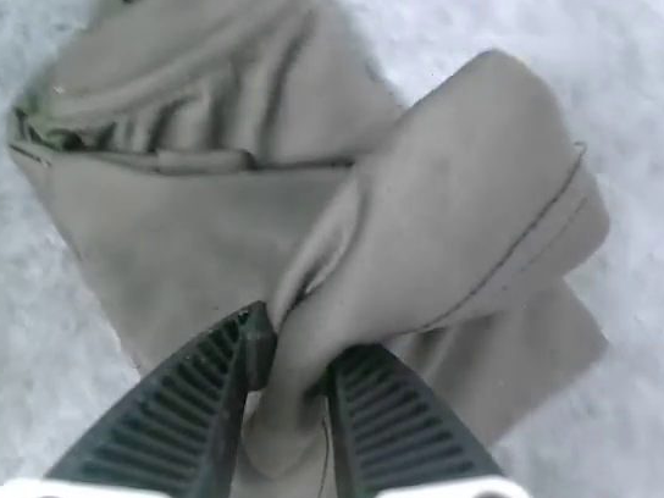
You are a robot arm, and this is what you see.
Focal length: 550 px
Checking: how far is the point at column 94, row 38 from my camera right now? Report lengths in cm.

The camera is 15.6 centimeters from the point at column 94, row 38.

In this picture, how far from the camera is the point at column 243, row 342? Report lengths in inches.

The point at column 243, row 342 sits about 4.6 inches away.

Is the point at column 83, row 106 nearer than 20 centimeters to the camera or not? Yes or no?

yes

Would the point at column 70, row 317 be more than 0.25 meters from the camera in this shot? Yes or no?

no

